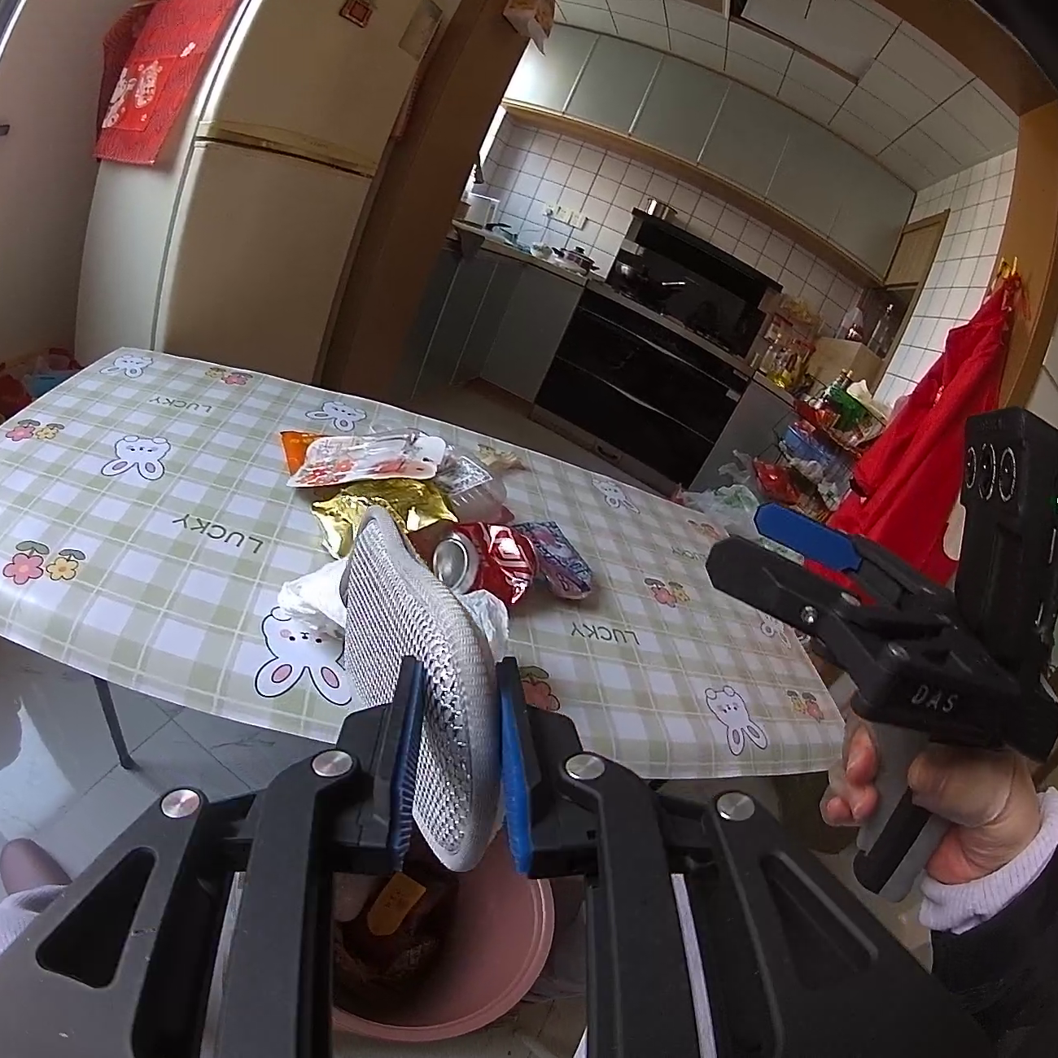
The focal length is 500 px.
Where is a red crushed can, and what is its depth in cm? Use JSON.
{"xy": [501, 563], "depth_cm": 50.8}
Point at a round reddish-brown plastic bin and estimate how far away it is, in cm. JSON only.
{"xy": [497, 946], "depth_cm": 37.5}
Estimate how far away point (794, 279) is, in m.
2.055
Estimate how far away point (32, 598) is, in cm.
29.8
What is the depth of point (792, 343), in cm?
191.8
